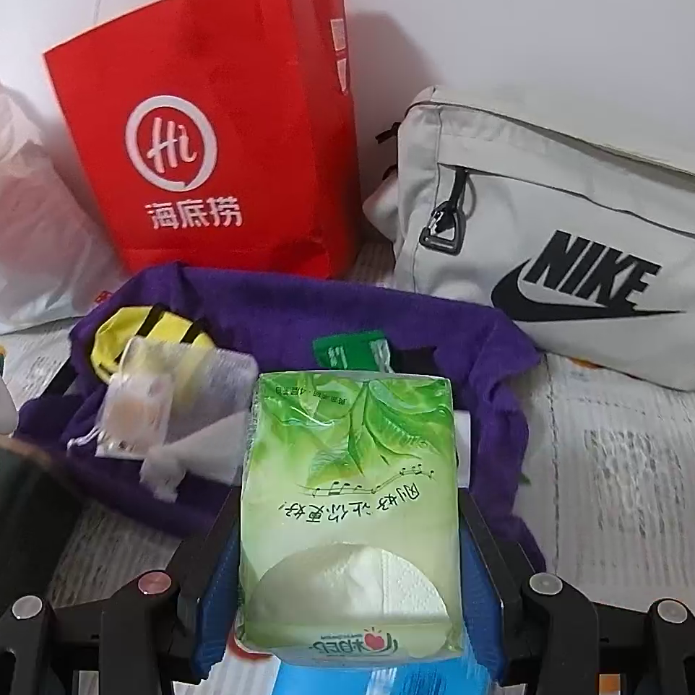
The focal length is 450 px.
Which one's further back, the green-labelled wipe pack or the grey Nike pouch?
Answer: grey Nike pouch
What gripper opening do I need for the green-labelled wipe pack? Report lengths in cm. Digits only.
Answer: 5.2
